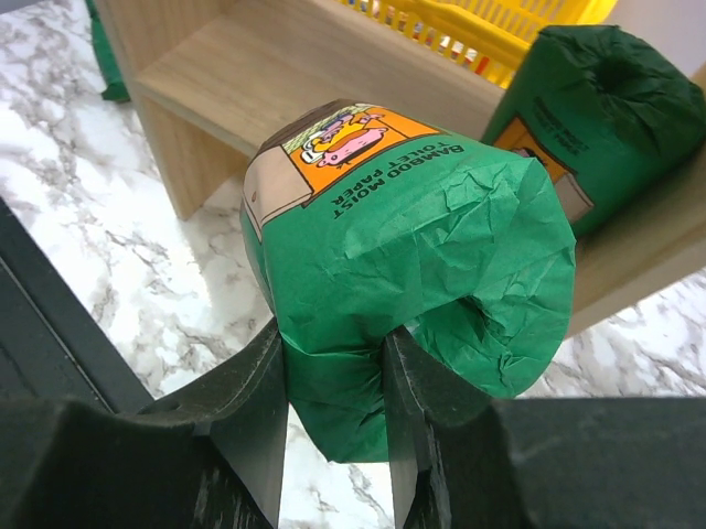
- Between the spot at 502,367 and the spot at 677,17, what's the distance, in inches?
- roughly 25.6 in
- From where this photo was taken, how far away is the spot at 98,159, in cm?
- 55.0 cm, roughly.
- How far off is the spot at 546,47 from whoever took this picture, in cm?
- 24.5 cm, roughly.
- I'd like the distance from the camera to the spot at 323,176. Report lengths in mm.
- The depth is 140 mm.
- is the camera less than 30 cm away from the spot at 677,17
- no
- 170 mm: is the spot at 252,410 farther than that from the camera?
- no
